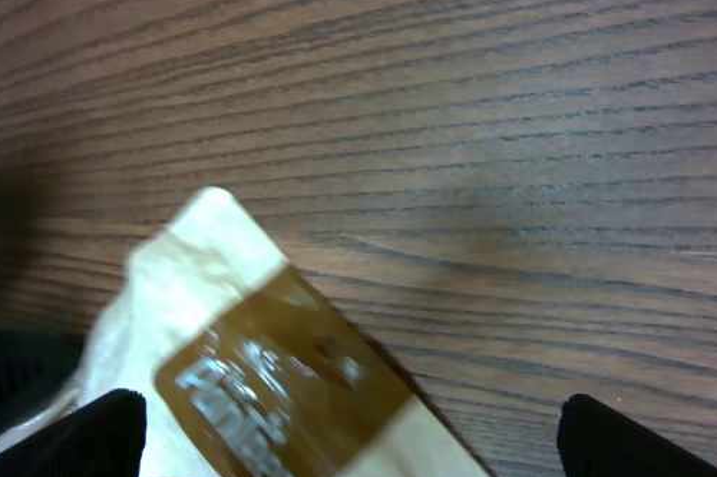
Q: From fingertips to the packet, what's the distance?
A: My estimate: 9 cm.
